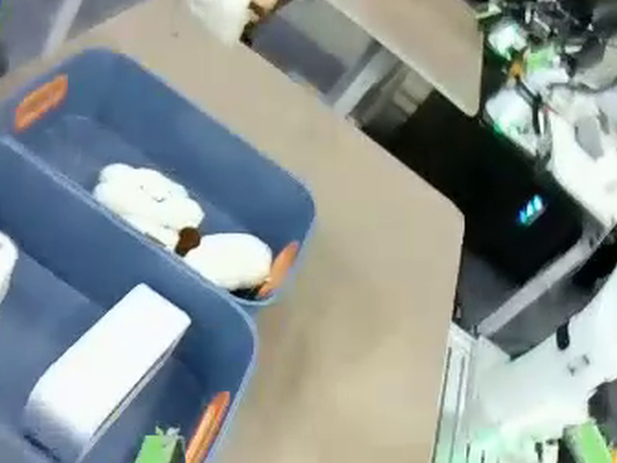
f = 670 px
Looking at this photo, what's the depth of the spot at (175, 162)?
680 millimeters
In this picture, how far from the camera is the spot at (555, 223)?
2900 millimeters
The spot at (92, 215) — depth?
484 millimeters
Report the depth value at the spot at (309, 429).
587 millimeters
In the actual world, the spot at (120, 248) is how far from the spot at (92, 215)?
33 millimeters
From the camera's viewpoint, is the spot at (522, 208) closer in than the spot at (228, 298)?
no
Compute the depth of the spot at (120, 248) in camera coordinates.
494 millimeters
